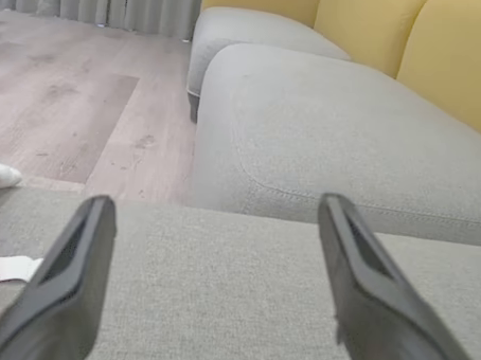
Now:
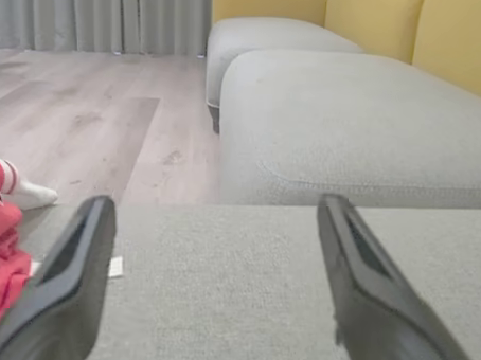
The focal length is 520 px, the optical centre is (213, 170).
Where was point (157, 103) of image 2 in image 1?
[135, 82]
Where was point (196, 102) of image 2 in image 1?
[176, 87]
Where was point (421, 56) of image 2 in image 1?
[407, 73]
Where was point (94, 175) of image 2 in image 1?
[63, 150]
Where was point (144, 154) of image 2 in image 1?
[117, 134]
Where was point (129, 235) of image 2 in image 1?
hidden
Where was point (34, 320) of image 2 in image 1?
on the gripper
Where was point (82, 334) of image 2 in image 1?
on the gripper
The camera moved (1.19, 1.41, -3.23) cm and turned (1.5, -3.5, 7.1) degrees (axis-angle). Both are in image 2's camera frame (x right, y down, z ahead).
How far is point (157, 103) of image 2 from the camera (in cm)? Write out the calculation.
In image 1: (135, 82)
Lens distortion: small
Corrected for the turn = (135, 82) rotated by (-1.5, 3.5, -7.1) degrees = (158, 105)
Parallax in y = 105 - 103 = 2 px, too small to triangulate
Depth ≈ 238.7 cm
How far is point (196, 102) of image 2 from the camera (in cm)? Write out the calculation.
In image 1: (176, 87)
Lens distortion: small
Corrected for the turn = (176, 87) rotated by (-1.5, 3.5, -7.1) degrees = (199, 104)
Parallax in x = 199 - 196 = 3 px, too small to triangulate
Depth ≈ 241.3 cm
